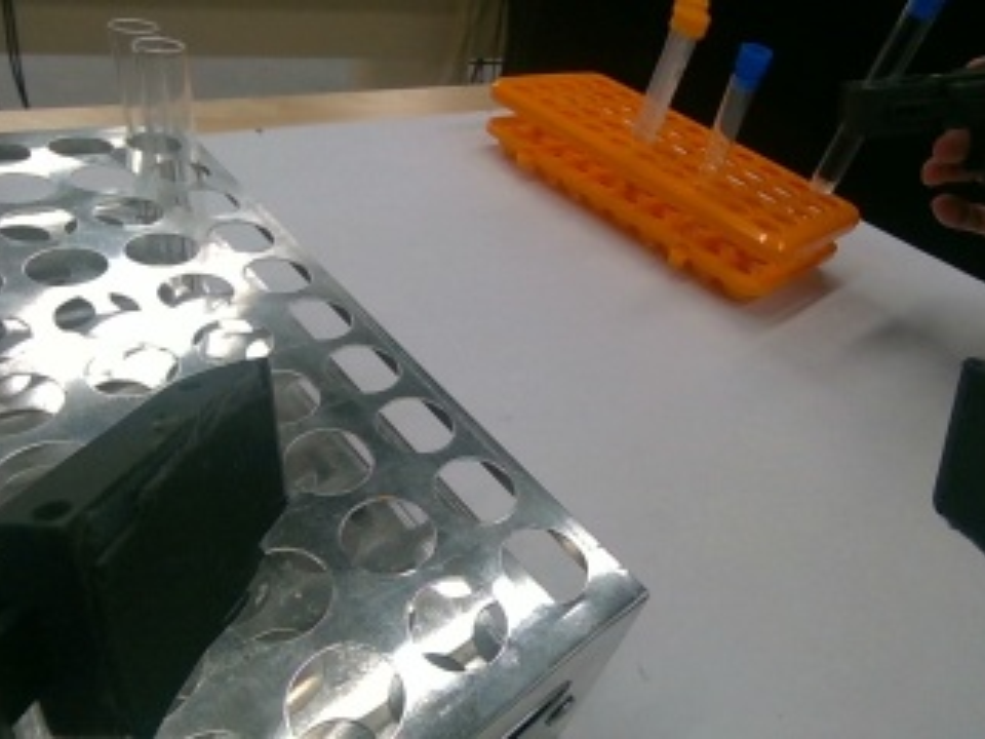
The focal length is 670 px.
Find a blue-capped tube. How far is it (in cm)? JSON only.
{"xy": [912, 32], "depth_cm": 32.9}
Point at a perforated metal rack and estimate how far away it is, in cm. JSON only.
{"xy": [87, 281], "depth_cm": 17.4}
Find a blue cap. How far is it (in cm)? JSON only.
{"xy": [752, 53], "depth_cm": 33.9}
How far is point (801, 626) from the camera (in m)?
0.235
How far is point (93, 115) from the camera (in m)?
0.442
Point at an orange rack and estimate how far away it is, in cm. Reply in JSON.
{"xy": [740, 226], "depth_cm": 37.7}
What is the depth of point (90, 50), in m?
1.317
